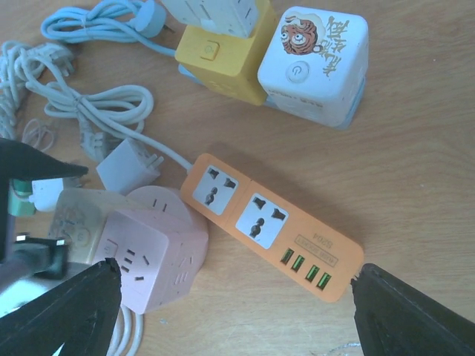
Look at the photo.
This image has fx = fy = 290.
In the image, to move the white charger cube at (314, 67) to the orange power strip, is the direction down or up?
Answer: down
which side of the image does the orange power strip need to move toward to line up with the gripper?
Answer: left
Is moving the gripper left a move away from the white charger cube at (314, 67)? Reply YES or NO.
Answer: YES
